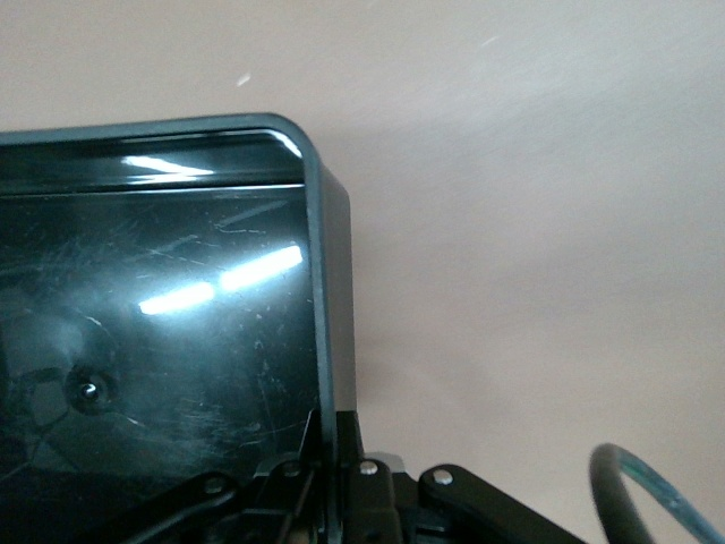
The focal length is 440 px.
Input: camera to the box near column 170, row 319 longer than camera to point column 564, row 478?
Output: No.
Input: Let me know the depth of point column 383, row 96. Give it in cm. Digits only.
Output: 24.7
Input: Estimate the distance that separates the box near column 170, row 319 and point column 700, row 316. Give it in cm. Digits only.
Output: 31.3
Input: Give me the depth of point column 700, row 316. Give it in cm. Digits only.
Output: 27.3
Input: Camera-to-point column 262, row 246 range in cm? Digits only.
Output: 20.7
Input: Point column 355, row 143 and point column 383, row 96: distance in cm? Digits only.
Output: 3.0
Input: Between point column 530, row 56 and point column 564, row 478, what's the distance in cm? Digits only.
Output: 26.8
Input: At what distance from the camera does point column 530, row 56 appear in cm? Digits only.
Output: 24.3
